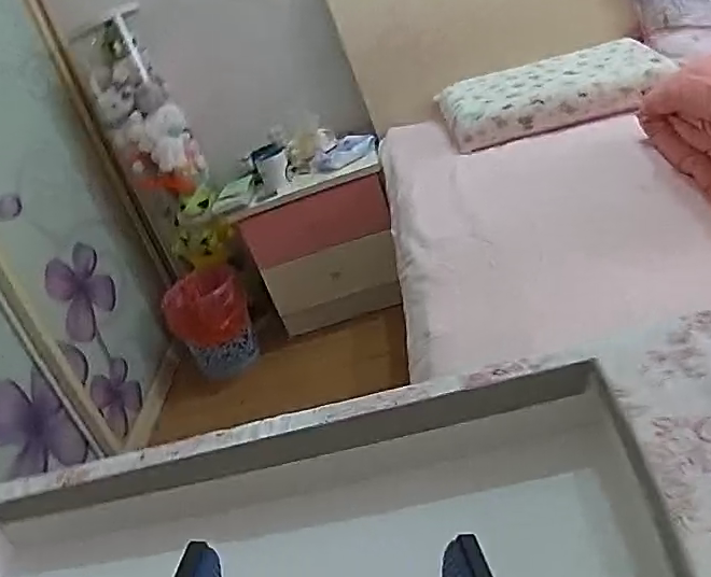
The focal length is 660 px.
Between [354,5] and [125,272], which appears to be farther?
[125,272]

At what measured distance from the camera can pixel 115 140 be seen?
222.6 centimetres

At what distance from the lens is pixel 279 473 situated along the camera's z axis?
0.953 feet

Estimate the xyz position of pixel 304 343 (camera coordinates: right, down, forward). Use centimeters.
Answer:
(-16.0, 17.2, 207.3)

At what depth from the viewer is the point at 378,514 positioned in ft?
0.88

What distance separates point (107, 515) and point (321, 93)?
2.00 m

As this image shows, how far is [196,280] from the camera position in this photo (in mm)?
2133

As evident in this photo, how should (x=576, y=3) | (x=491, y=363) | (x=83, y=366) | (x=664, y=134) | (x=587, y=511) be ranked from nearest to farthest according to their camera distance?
(x=587, y=511) → (x=491, y=363) → (x=664, y=134) → (x=83, y=366) → (x=576, y=3)

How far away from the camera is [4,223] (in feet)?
5.12

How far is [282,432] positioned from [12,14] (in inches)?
83.51

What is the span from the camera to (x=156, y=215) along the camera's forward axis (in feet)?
7.01

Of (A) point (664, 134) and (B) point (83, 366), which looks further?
(B) point (83, 366)

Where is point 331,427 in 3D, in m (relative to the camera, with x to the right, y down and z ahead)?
(-0.010, 0.060, 0.285)

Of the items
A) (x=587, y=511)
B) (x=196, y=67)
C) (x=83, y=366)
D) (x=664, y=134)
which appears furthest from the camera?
(x=196, y=67)

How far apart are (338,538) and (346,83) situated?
2035mm

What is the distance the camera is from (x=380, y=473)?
28.2 cm

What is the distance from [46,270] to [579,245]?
4.443 ft

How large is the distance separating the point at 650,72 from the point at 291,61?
1.12 meters

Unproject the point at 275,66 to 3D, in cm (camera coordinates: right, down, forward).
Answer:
(-25.8, -74.6, 212.1)

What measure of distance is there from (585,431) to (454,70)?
1936 mm

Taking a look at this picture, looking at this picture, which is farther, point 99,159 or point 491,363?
point 99,159

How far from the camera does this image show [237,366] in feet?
6.71

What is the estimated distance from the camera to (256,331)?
7.243ft
